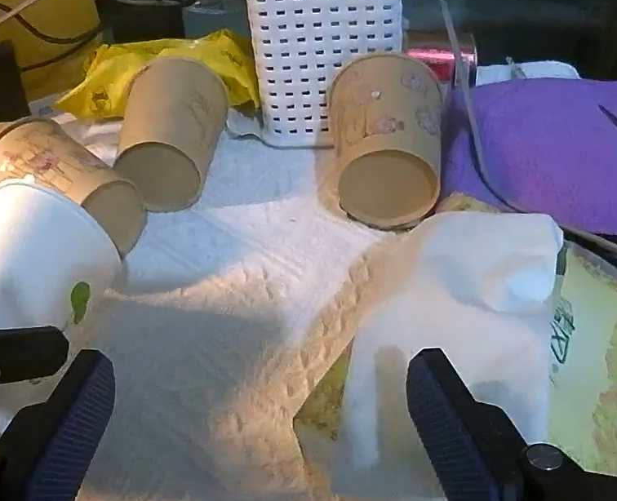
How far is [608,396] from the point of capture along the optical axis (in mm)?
131

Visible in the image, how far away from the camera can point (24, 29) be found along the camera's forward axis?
318mm

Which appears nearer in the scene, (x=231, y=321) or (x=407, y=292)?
(x=407, y=292)

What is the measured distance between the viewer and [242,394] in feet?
0.624

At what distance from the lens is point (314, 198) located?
287 mm

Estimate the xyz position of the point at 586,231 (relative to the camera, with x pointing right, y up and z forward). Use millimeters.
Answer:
(134, 7, 215)

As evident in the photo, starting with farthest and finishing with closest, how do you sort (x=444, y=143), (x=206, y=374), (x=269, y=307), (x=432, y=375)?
(x=444, y=143)
(x=269, y=307)
(x=206, y=374)
(x=432, y=375)

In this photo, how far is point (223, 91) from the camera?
0.309 meters

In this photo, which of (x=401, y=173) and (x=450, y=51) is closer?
(x=401, y=173)

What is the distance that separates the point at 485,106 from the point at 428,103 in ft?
0.166

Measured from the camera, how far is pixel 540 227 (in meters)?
0.170

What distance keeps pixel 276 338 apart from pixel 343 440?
0.092m

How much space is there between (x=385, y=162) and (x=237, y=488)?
159 millimetres

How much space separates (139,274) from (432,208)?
0.152 metres

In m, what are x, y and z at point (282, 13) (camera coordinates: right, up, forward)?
(-0.013, 0.143, 0.279)

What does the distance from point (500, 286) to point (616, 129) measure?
197 millimetres

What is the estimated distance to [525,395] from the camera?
0.114m

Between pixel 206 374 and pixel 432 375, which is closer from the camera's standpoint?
pixel 432 375

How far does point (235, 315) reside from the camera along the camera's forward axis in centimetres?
22.2

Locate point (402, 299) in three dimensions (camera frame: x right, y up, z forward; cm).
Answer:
(2.8, -1.4, 14.7)

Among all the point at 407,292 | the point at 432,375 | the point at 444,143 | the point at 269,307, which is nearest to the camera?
the point at 432,375

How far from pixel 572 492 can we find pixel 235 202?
243mm

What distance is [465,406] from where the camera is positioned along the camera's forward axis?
9.1 cm
